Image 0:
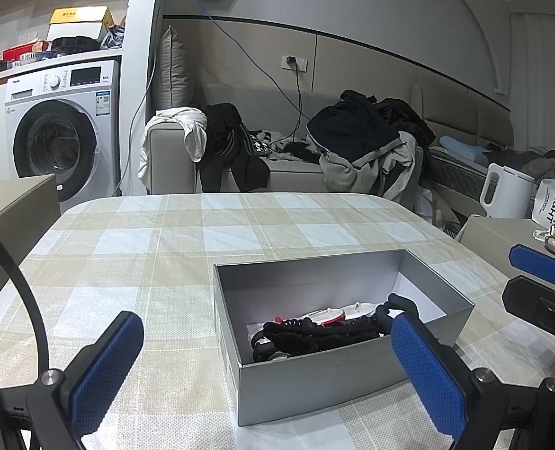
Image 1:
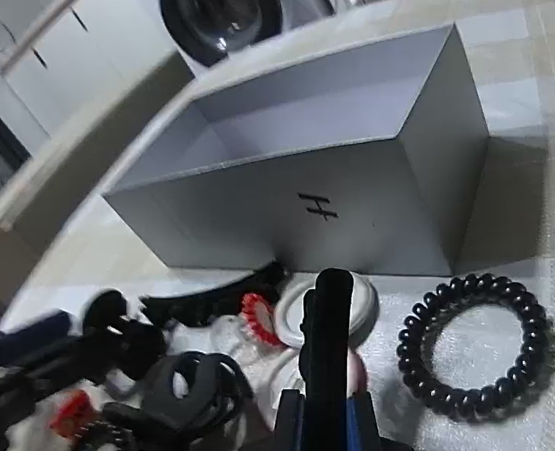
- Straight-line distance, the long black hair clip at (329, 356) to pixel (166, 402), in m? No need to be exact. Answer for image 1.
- A straight line from the long black hair clip at (329, 356) to pixel (166, 402) would be 0.07 m long.
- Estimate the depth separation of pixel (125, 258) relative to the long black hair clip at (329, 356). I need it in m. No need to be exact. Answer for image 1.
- From the viewpoint, pixel (125, 258) is farther than the long black hair clip at (329, 356) by approximately 0.21 m.
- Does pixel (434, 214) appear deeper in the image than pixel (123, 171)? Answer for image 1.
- No.
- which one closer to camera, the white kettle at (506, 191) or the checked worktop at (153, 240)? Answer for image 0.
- Comparing the white kettle at (506, 191) and the checked worktop at (153, 240), the smaller distance from the camera belongs to the checked worktop.
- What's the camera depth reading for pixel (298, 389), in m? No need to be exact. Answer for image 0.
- The depth of pixel (298, 389) is 0.15 m.
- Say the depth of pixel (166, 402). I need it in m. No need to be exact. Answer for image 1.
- The estimated depth of pixel (166, 402) from the camera is 0.15 m.
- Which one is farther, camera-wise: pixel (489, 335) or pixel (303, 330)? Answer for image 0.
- From the camera's viewpoint, the farther of pixel (489, 335) and pixel (303, 330) is pixel (489, 335).
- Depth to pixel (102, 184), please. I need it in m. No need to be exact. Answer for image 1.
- As far as I can tell, pixel (102, 184) is 0.52 m from the camera.
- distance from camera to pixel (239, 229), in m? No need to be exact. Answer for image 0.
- The range from the camera to pixel (239, 229) is 0.42 m.
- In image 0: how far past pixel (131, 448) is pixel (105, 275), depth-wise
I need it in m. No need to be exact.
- How much farther pixel (105, 275) is than pixel (131, 448) from the camera: 0.16 m.
